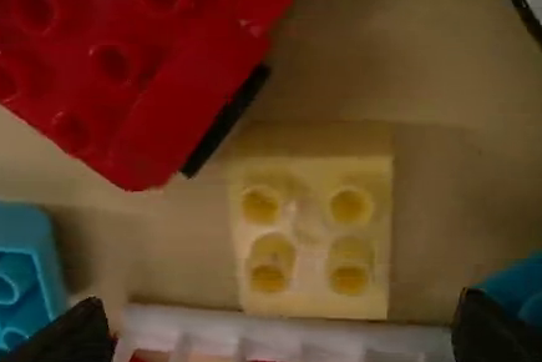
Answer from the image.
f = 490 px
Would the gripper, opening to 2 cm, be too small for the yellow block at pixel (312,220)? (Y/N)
Y

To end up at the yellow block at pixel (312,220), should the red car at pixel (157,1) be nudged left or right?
right

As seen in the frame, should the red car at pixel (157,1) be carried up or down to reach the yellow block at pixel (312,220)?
down

